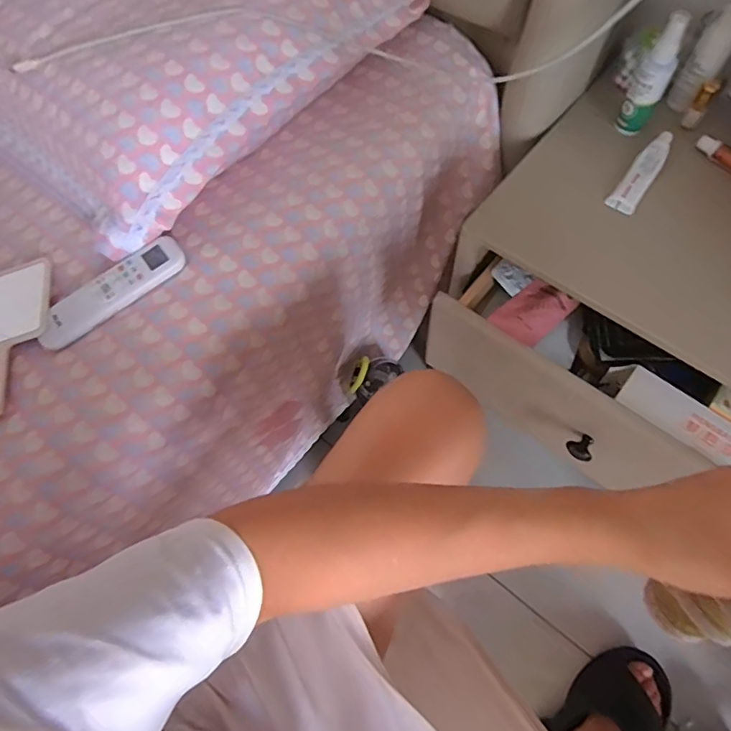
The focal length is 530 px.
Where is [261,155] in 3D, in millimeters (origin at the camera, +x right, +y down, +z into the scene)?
(-109, -218, 548)

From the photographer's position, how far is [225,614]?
0.257 metres

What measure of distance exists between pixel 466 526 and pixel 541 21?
48.4cm

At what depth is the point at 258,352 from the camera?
1.642 ft

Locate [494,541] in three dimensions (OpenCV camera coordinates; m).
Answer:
(0.068, 0.093, 0.277)

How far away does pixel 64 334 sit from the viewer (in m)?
0.461

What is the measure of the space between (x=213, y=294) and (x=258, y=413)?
0.482ft

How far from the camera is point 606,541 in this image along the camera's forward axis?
256 millimetres

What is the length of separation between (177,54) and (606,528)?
19.96 inches

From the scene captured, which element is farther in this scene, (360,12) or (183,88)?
(360,12)

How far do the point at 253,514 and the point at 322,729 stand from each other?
6.90 inches

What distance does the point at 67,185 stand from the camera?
0.524 m

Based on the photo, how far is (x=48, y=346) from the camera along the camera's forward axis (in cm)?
46.2

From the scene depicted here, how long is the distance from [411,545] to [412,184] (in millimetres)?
399

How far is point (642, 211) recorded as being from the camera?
54.2 centimetres

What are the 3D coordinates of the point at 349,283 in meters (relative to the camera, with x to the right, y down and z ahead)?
(-0.017, -0.087, 0.560)

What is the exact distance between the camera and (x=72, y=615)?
0.209 m

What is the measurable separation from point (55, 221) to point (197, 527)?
410 millimetres

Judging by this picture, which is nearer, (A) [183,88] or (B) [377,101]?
(A) [183,88]

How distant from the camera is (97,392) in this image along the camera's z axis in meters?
0.444

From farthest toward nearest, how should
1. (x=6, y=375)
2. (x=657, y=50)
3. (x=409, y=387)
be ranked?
1. (x=657, y=50)
2. (x=6, y=375)
3. (x=409, y=387)

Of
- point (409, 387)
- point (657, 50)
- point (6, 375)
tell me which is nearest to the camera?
point (409, 387)

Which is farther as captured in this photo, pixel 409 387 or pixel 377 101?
pixel 377 101
